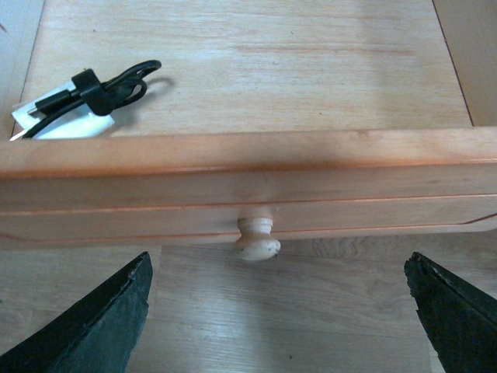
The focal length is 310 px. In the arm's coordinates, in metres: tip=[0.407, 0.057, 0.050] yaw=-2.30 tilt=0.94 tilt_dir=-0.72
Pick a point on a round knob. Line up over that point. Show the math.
Round knob: pixel (258, 237)
Spot straight below the gripper: (254, 310)
Gap right in the picture ≈ -0.004 m
Gap up in the picture ≈ 0.021 m
Picture right, in the arm's axes = (cos(yaw), sin(yaw)) = (cos(-2.30), sin(-2.30)) = (-0.666, -0.746)
Picture up, in the arm's axes = (-sin(yaw), cos(yaw)) = (0.746, -0.666)
Move = gap right * picture right + gap up * picture up = -0.004 * (-0.666, -0.746) + 0.021 * (0.746, -0.666) = (0.018, -0.011) m
Target = tip + move = (0.407, 0.057) + (0.018, -0.011) = (0.425, 0.046) m
Length of the move = sqrt(0.018^2 + (-0.011)^2) = 0.021 m
Lined up already (within 0.02 m)? 0.021 >= 0.02, so no
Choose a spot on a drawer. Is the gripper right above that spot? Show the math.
Drawer: pixel (248, 195)
Spot straight below the gripper: (254, 310)
Gap right in the picture ≈ -0.009 m
Gap up in the picture ≈ 0.028 m
Picture right, in the arm's axes = (cos(yaw), sin(yaw)) = (cos(-2.30), sin(-2.30)) = (-0.666, -0.746)
Picture up, in the arm's axes = (-sin(yaw), cos(yaw)) = (0.746, -0.666)
Move = gap right * picture right + gap up * picture up = -0.009 * (-0.666, -0.746) + 0.028 * (0.746, -0.666) = (0.027, -0.012) m
Target = tip + move = (0.407, 0.057) + (0.027, -0.012) = (0.434, 0.045) m
Length of the move = sqrt(0.027^2 + (-0.012)^2) = 0.030 m
Lined up (within 0.02 m)? 0.030 >= 0.02, so no
